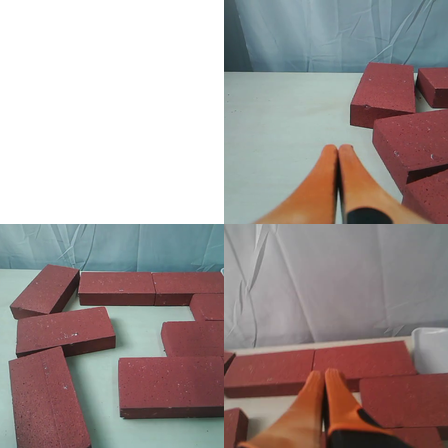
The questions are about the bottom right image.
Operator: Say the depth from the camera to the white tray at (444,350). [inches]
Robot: 24.5 in.
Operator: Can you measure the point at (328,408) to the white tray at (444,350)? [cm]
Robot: 60.0 cm.
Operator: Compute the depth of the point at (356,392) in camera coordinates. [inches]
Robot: 21.9 in.
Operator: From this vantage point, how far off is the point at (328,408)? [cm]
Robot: 9.5 cm.
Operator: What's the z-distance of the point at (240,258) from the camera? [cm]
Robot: 59.7 cm.
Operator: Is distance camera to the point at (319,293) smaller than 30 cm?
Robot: No.
